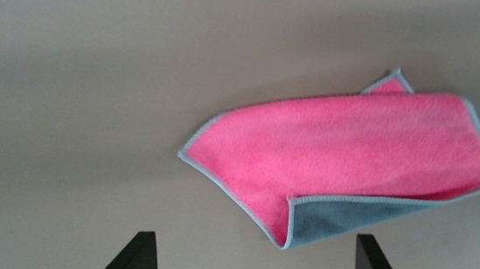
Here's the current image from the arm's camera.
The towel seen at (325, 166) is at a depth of 34.1 cm.
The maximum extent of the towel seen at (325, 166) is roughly 24.9 cm.
